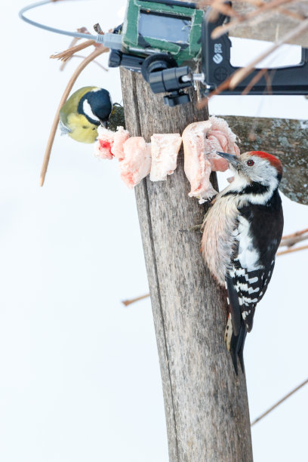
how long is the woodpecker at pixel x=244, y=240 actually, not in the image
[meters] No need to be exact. ~0.20 meters.
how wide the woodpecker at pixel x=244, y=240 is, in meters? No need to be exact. ~0.07 meters.
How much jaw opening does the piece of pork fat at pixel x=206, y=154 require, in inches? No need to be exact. ~2 inches.
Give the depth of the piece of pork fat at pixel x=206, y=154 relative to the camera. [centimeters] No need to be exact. ~73 centimeters.
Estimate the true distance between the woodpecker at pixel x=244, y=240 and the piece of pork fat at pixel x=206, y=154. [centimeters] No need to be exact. ~9 centimeters.
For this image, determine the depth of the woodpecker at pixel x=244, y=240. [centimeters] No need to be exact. ~76 centimeters.
